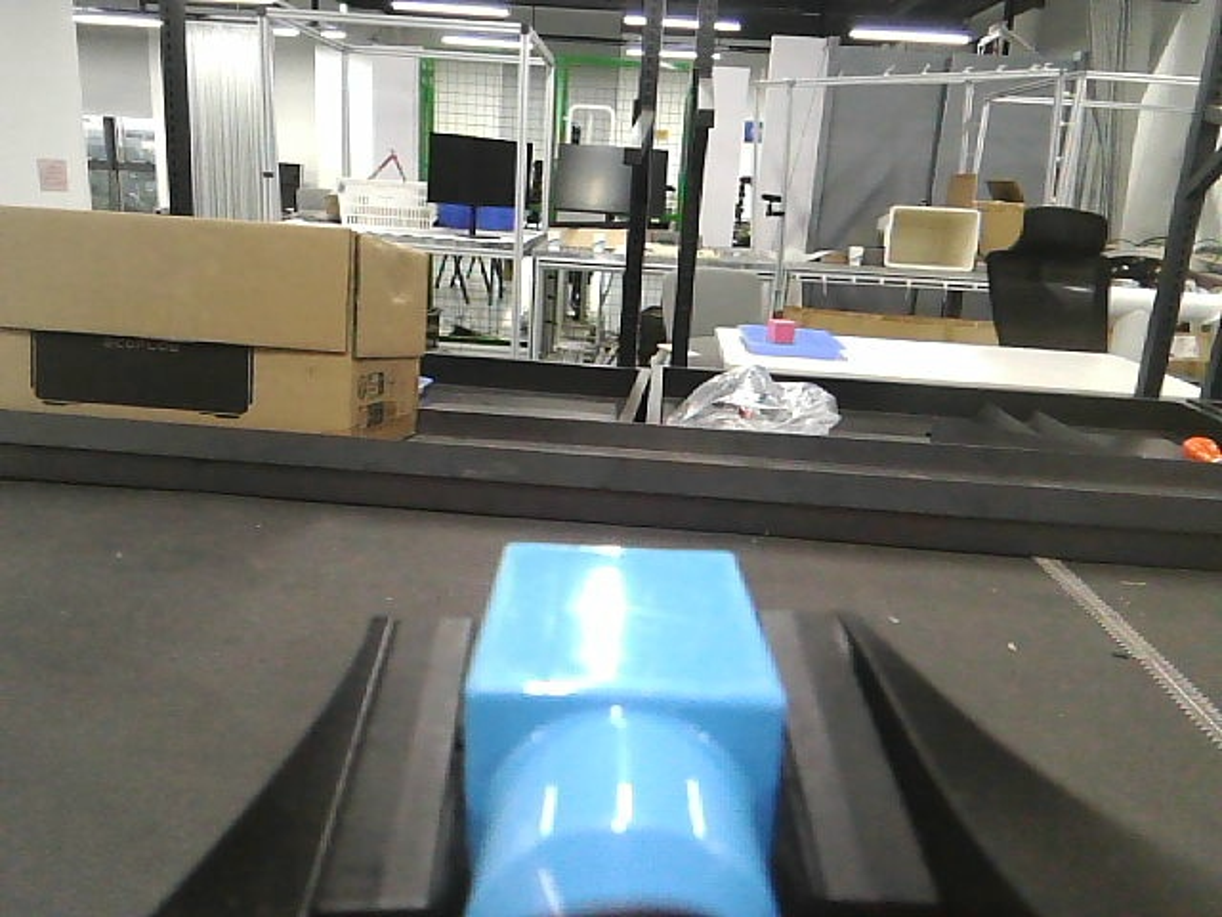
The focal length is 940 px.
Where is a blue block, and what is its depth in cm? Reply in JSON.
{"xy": [625, 715], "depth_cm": 8.3}
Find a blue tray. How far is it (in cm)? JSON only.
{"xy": [816, 344], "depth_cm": 236.9}
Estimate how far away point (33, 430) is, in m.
1.020
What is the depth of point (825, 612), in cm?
83.8
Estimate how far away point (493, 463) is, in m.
1.001
